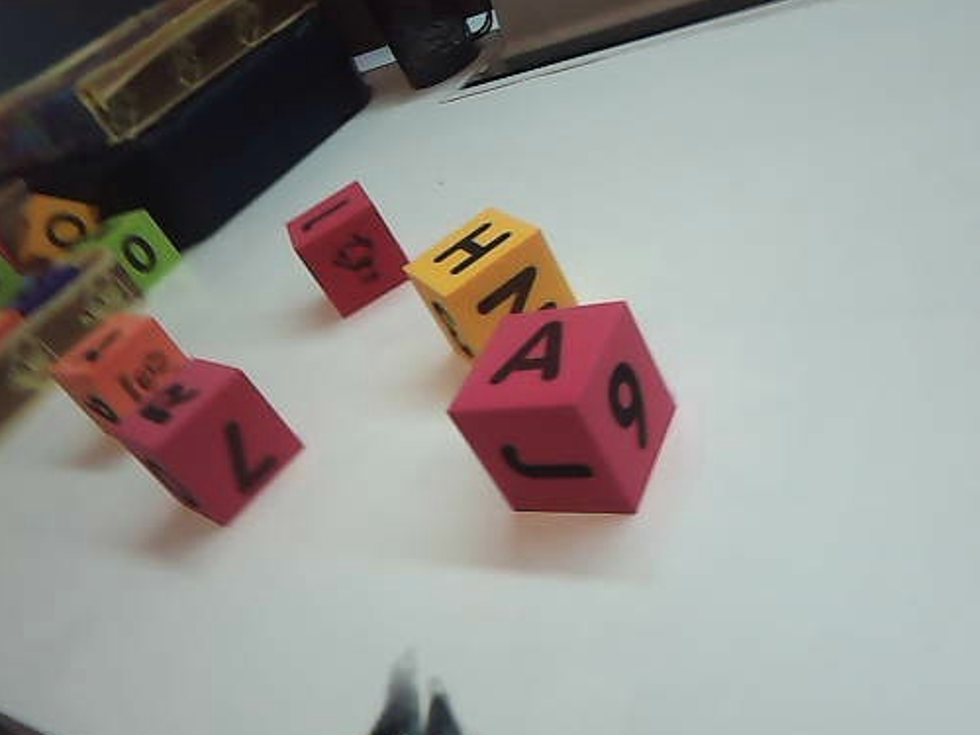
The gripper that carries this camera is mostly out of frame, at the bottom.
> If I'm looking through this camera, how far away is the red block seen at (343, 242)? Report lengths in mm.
495 millimetres
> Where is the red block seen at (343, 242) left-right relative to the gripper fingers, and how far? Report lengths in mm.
left by 89 millimetres
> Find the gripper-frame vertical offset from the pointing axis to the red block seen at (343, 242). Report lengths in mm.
down by 117 millimetres
